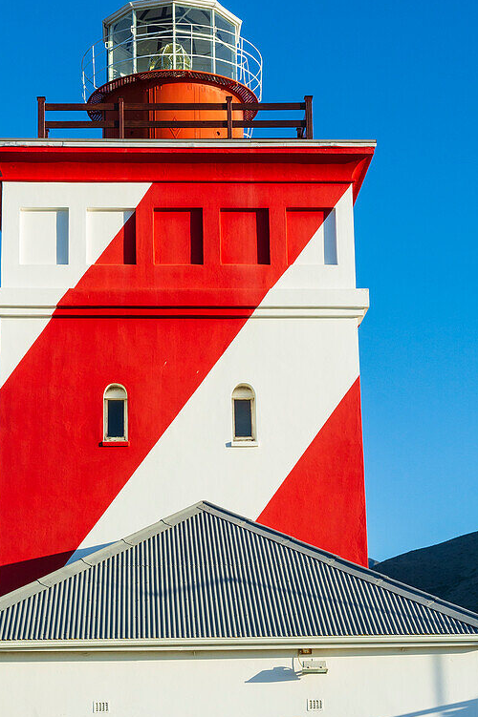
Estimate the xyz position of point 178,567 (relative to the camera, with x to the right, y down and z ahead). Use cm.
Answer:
(-86, 296, 1488)

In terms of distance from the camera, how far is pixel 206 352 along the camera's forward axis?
18797mm

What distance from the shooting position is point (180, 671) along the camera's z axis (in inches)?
525

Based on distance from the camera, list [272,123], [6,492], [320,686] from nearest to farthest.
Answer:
[320,686] < [6,492] < [272,123]

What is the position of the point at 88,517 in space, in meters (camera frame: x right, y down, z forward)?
(-2.55, 2.70, 17.82)

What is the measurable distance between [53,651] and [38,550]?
14.9ft

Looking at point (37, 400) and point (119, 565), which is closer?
point (119, 565)

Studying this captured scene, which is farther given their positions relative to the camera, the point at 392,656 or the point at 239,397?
the point at 239,397

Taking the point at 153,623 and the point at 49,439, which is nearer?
the point at 153,623

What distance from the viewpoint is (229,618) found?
1371 cm

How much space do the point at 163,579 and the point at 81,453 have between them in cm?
420

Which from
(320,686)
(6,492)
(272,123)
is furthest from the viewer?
(272,123)

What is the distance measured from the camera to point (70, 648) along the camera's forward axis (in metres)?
13.1

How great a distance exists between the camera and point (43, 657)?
43.4ft

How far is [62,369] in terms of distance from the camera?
18.5m

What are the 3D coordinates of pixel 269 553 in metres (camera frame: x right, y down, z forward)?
(0.44, 2.84, 15.40)

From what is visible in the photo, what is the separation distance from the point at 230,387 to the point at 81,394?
8.57 ft

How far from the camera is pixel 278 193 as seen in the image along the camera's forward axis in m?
19.7

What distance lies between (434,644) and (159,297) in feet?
26.6

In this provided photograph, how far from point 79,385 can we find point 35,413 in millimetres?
908

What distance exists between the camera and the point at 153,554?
50.2 feet

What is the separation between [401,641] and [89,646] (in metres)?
3.96

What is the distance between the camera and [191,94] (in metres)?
22.2
